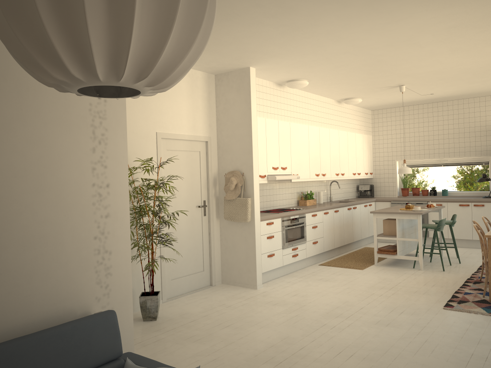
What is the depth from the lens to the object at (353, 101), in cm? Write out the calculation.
Edge pixels: (343, 101), (361, 101)
Physical size across the line of sight ≈ 35.9 cm
Size in pixels = 361 - 343 = 18 px
Focal length ≈ 430 px
Depth = focal length * physical size / size in pixels = 430 * 35.9 / 18 = 857.6 cm
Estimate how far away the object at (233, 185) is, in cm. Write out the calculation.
Edge pixels: (234, 170), (232, 199)
Physical size across the line of sight ≈ 39.1 cm
Size in pixels = sqrt((234 - 232)^2 + (199 - 170)^2) = 29 px
Depth = focal length * physical size / size in pixels = 430 * 39.1 / 29 = 579.8 cm
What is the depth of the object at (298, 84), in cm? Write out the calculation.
Edge pixels: (285, 84), (308, 84)
Physical size across the line of sight ≈ 35.7 cm
Size in pixels = 308 - 285 = 23 px
Depth = focal length * physical size / size in pixels = 430 * 35.7 / 23 = 667.4 cm
